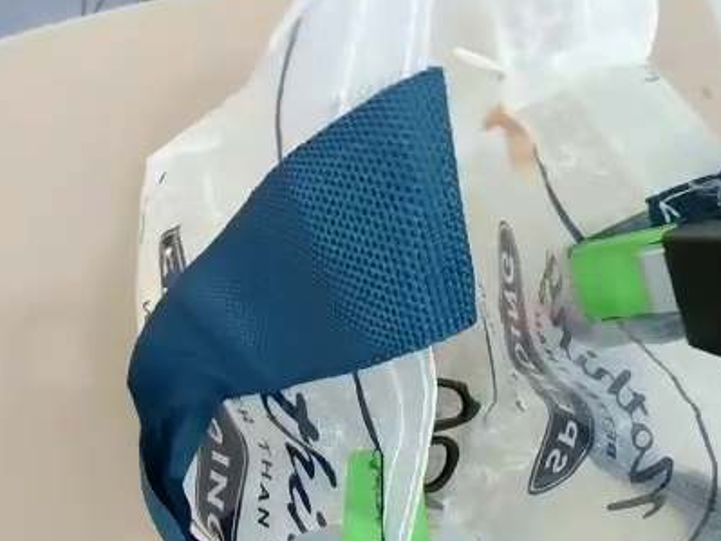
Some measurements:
**Question:** What's the depth of pixel column 145, row 82 in this frame?
**Answer:** 399 millimeters.

**Question:** How far away from the viewer does pixel column 76, row 180 sit?
**Answer:** 375 millimeters.

**Question:** Estimate the distance that separates the blue strap at column 327, row 277 and pixel column 308, row 248.
**Answer:** 6 millimeters.

**Question:** How far from the camera would you say the blue strap at column 327, row 277 is?
**Answer:** 112 millimeters.

**Question:** Camera distance of pixel column 400, row 263?
**Answer:** 107 millimeters.

**Question:** Distance of pixel column 383, row 485 from the lens?
**Answer:** 125 millimeters.

**Question:** Which is closer to the camera if you compare pixel column 698, row 28 and pixel column 154, row 96?
**Answer:** Pixel column 154, row 96.

